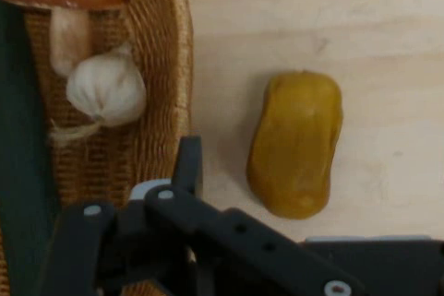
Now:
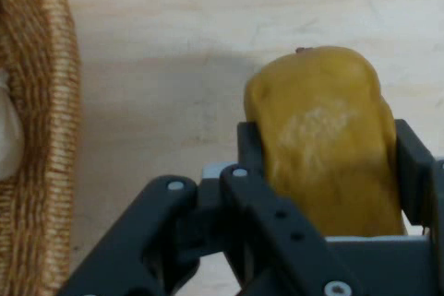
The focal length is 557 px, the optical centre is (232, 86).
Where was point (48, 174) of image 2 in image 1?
[175, 109]
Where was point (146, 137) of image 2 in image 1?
[232, 95]
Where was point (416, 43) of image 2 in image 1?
out of view
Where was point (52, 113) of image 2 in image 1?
[177, 67]
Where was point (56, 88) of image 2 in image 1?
[180, 50]
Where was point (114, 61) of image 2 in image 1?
[208, 37]
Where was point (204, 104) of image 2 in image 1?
[277, 70]
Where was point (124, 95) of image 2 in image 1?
[215, 63]
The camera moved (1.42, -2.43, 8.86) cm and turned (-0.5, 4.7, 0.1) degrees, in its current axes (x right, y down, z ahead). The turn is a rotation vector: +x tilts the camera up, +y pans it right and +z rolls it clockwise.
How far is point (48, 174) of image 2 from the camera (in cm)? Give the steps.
In image 1: (175, 109)
Lens distortion: small
Corrected for the turn = (175, 109) rotated by (0.5, -4.7, -0.1) degrees = (128, 105)
Parallax in x = 128 - 48 = 80 px
Pixels from centre = 128 - 232 = -104 px
Depth = (focal length * move right - pixels from centre * move ahead) / parallax = (557 * 1.42 - (-104) * 8.86) / 80 = (790.94 - (-921.44)) / 80 = 1712.38 / 80 = 21.4 cm
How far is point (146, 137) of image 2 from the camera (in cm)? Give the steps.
In image 1: (232, 95)
Lens distortion: small
Corrected for the turn = (232, 95) rotated by (0.5, -4.7, -0.1) degrees = (186, 90)
Parallax in y = 90 - 137 = -47 px
Pixels from centre = 90 - 86 = 4 px
Depth = (focal length * move down - pixels from centre * move ahead) / parallax = (557 * (-2.43) - 4 * 8.86) / (-47) = (-1353.51 - 35.44) / (-47) = -1388.95 / (-47) = 29.6 cm
